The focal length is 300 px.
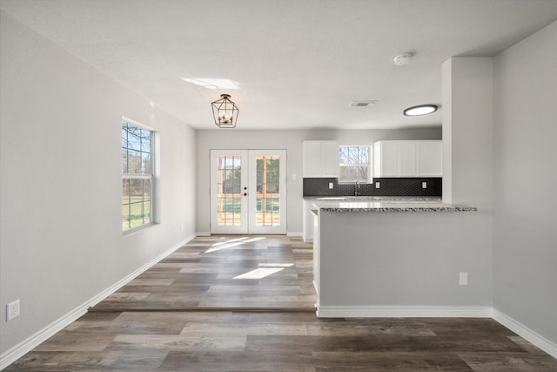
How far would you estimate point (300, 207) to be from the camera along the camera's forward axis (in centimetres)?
651

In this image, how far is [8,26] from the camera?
2029 mm

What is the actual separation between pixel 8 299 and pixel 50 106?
145 centimetres

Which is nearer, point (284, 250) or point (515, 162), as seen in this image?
point (515, 162)

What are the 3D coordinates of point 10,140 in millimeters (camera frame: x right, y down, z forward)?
(-1847, -311, 2039)

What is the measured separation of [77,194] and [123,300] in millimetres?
1164

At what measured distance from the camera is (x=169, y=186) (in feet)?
16.1

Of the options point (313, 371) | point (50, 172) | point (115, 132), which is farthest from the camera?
point (115, 132)

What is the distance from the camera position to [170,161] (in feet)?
16.2

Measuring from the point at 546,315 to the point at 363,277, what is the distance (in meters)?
1.31

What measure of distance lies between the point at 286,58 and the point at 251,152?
152 inches

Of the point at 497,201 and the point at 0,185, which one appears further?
the point at 497,201

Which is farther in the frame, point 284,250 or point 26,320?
point 284,250

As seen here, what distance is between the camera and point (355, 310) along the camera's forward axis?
2686 mm

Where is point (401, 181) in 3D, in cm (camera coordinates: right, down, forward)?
(267, -9, 644)

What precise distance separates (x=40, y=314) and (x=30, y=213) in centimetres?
78

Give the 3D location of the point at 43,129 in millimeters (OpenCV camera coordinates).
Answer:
(-1836, -443, 2320)

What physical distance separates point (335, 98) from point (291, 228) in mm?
3291

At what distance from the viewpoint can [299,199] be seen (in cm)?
651

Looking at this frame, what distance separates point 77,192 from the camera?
106 inches

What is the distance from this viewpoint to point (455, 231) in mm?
2686

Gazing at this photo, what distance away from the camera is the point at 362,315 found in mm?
2678

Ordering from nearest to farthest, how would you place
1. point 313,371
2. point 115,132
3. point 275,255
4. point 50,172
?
point 313,371
point 50,172
point 115,132
point 275,255
